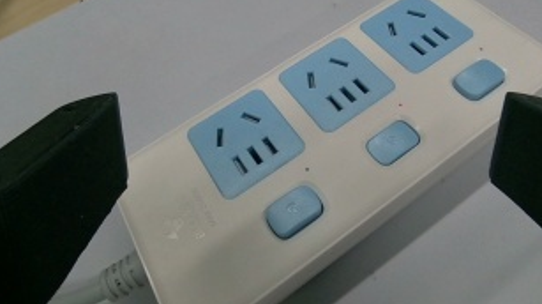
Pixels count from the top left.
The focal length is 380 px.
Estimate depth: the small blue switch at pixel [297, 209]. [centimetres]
12.2cm

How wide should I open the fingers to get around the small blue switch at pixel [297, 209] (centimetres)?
1.1cm

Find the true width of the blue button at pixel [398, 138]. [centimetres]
1.1cm

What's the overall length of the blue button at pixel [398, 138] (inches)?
0.7in

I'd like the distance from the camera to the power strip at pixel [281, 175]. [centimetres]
13.1cm

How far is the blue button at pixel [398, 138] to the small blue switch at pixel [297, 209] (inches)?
1.7in

